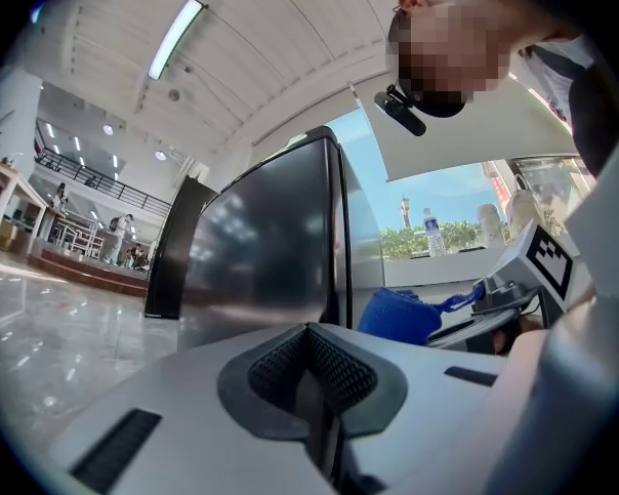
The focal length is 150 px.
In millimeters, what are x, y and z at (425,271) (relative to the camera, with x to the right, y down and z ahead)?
(406, 81, 467)

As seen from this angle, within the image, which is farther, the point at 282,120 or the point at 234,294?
the point at 282,120

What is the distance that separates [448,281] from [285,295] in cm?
56.7

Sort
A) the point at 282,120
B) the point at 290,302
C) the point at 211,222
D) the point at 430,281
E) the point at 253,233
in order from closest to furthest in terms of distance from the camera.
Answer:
the point at 290,302 → the point at 253,233 → the point at 211,222 → the point at 430,281 → the point at 282,120

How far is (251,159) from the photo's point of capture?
2.189 metres

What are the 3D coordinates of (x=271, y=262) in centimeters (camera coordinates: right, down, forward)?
(-4.3, 1.7, 17.0)

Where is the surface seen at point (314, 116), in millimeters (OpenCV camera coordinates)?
(65, -1661, 1619)

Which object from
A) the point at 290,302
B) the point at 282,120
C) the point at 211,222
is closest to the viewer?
the point at 290,302

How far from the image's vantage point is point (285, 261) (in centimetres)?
16.0

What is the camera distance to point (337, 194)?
0.543 ft

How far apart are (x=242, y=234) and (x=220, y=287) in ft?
0.282

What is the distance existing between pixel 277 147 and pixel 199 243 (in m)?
2.063

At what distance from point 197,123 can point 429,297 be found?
375.7 centimetres

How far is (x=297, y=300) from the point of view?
14.1 centimetres

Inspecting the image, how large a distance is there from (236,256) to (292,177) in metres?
0.135

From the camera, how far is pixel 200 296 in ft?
0.813

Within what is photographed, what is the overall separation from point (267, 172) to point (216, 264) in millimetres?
174

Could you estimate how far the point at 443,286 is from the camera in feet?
1.432

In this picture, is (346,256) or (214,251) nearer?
(346,256)

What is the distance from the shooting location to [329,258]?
13.8cm

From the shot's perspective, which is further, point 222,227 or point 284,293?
point 222,227

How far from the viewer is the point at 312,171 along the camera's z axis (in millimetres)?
174

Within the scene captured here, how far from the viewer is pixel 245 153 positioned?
2.192 meters
